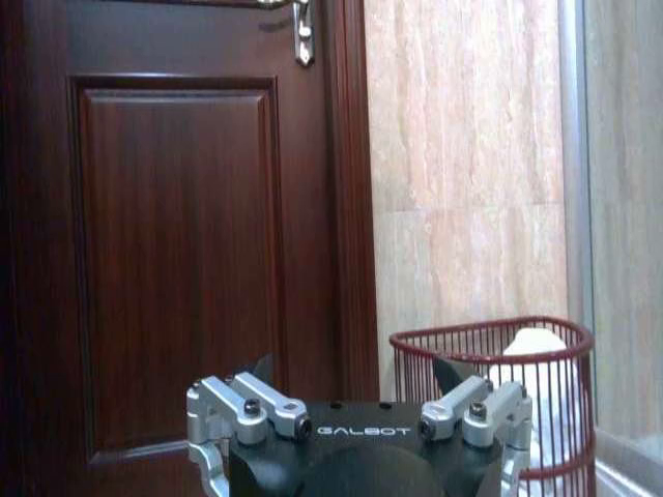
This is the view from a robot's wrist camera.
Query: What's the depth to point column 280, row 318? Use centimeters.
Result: Looks like 79.0 cm.
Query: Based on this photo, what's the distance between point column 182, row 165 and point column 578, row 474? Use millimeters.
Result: Approximately 868 mm.
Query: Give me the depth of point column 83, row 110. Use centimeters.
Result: Estimated at 71.1 cm.
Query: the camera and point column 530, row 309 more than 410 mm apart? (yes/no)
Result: yes
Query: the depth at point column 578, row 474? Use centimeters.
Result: I'd estimate 54.5 cm.
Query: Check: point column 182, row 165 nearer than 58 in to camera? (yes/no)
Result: yes
